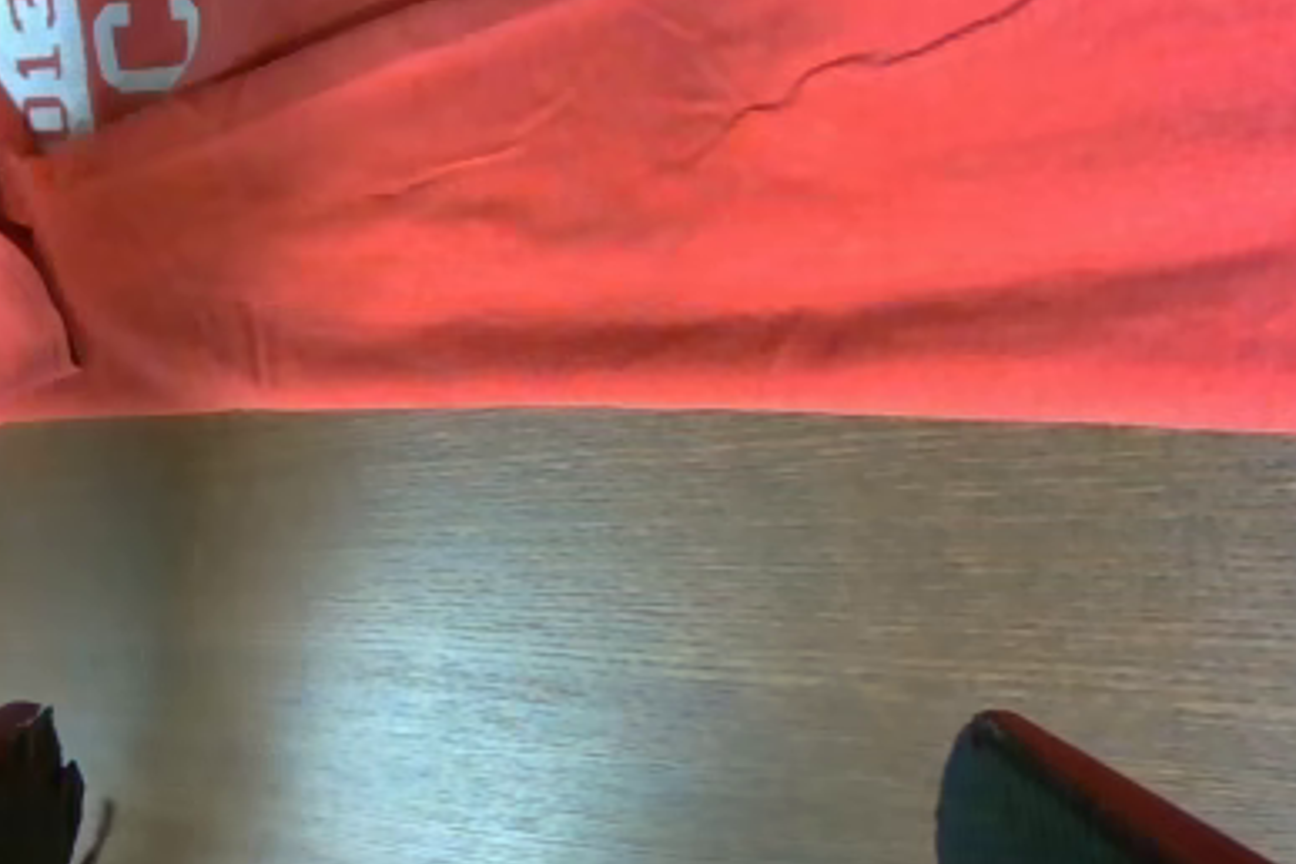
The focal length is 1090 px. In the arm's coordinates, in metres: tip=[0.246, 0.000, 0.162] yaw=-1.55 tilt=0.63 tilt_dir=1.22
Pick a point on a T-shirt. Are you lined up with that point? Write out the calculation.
T-shirt: at (855, 88)
Spot straight below the gripper: (956, 393)
Error right in the picture ≈ -0.027 m
Error up in the picture ≈ 0.064 m
Picture right, in the arm's axes = (cos(yaw), sin(yaw)) = (cos(-1.55), sin(-1.55)) = (0.021, -1.000)
Picture up, in the arm's axes = (-sin(yaw), cos(yaw)) = (1.000, 0.021)
Move = error right · picture right + error up · picture up = -0.027 · (0.021, -1.000) + 0.064 · (1.000, 0.021) = (0.063, 0.028) m
Target = tip + move = (0.246, 0.000) + (0.063, 0.028) = (0.309, 0.028) m
Length of the move = √(0.063² + 0.028²) = 0.069 m
Lined up (within 0.02 m)? 0.069 ≥ 0.02, so no
